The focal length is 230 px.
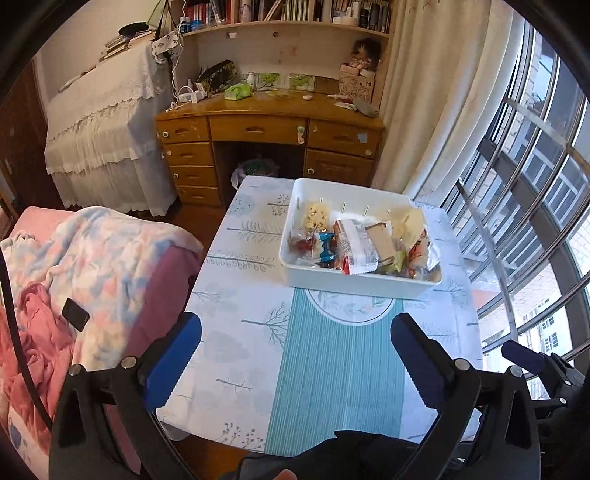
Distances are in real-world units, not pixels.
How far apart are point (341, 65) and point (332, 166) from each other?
718 millimetres

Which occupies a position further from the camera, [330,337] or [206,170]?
[206,170]

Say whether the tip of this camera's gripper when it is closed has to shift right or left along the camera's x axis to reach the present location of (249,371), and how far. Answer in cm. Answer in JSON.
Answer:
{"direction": "left", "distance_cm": 7.4}

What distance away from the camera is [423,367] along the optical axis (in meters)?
0.07

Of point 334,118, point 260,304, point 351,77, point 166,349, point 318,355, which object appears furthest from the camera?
point 351,77

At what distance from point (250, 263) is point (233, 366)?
216 mm

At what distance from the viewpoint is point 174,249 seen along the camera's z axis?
2.166 feet

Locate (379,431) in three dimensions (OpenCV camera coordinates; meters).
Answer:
(0.149, 0.314, 0.278)

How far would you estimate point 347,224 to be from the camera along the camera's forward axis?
46.1cm

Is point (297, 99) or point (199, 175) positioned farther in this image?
point (199, 175)

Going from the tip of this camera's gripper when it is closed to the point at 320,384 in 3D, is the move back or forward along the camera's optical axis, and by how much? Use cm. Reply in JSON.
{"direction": "forward", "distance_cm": 20.5}

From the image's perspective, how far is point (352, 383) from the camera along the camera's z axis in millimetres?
337

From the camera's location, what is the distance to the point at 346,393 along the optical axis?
12.82 inches

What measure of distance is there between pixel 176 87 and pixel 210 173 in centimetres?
62.9

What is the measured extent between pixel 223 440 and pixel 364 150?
1.15 m

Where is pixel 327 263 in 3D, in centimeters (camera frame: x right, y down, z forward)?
(6.8, 2.7, 44.9)

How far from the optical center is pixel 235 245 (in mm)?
505

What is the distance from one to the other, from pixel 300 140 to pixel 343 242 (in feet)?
2.53

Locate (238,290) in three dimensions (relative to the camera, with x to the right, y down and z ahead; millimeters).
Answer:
(-109, 80, 437)

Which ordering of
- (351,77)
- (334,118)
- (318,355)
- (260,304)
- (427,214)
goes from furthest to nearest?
(351,77) → (334,118) → (427,214) → (260,304) → (318,355)

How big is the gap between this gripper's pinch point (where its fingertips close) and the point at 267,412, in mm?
291

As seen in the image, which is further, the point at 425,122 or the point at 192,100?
the point at 192,100

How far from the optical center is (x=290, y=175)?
4.971 ft

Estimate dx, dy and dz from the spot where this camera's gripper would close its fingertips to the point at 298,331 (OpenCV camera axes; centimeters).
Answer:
(1.0, 11.3, 26.3)

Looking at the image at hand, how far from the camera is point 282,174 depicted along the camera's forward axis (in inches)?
59.79

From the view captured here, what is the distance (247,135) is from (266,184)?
0.54 m

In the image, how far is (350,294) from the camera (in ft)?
1.43
